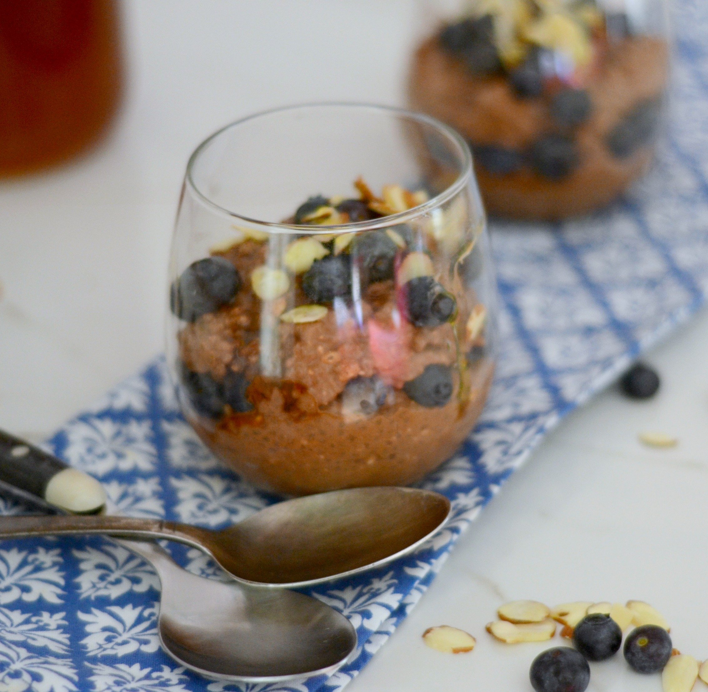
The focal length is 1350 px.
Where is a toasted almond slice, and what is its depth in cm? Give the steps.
Pixel: (522, 631)
Endpoints: (487, 631), (555, 630)
Apparent size = sqrt((555 - 487)^2 + (631 - 630)^2) = 68 px
True size ≈ 1.6 cm
Depth = focal length * true size / apparent size = 1350 * 1.6 / 68 = 31.8 cm
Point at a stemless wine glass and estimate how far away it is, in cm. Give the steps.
Pixel: (331, 297)
Endpoints: (331, 104), (331, 489)
Apparent size = 489 - 104 = 385 px
True size ≈ 9.9 cm
Depth = focal length * true size / apparent size = 1350 * 9.9 / 385 = 34.7 cm
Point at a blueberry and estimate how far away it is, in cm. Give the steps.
Pixel: (204, 287)
Endpoints: (171, 309), (235, 267)
Apparent size = sqrt((235 - 171)^2 + (309 - 267)^2) = 77 px
True size ≈ 1.9 cm
Depth = focal length * true size / apparent size = 1350 * 1.9 / 77 = 33.3 cm
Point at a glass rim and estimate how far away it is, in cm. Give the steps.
Pixel: (340, 226)
Endpoints: (185, 182), (471, 165)
Apparent size = sqrt((471 - 185)^2 + (182 - 165)^2) = 287 px
True size ≈ 7.2 cm
Depth = focal length * true size / apparent size = 1350 * 7.2 / 287 = 33.9 cm
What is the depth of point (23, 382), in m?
0.43
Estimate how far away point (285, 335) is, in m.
0.33
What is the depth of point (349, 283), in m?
0.33
